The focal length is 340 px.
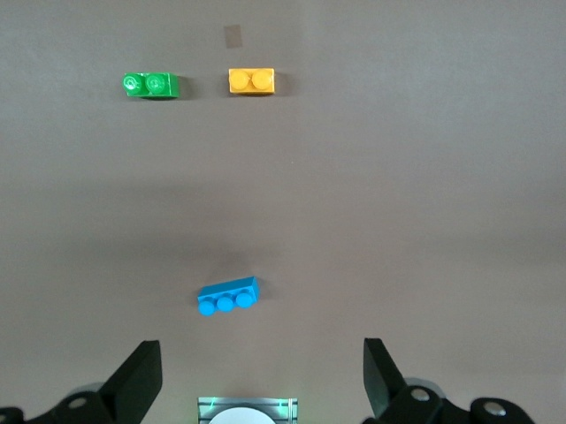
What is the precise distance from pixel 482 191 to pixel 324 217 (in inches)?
10.23

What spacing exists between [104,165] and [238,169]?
0.22m

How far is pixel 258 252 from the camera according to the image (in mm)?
591

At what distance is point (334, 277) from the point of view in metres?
0.60

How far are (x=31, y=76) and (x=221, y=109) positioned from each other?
0.29m

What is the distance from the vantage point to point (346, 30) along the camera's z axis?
19.22 inches

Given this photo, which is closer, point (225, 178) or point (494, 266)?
point (225, 178)

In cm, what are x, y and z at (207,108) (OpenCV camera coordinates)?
(-12.0, -16.5, 52.3)

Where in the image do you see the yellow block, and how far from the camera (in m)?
(251, 81), 0.475 m

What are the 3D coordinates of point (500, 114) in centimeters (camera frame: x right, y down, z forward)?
(32.7, -15.5, 51.8)

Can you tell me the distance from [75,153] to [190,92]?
21.3cm

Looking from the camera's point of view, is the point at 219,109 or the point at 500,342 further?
the point at 500,342

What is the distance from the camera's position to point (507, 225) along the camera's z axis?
57.0 centimetres

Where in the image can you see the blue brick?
(227,296)

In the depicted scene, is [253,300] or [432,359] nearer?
[253,300]

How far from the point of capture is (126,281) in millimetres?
611

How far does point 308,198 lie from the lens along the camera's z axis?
0.56m

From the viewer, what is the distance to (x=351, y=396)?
680mm

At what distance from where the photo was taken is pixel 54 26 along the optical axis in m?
0.49
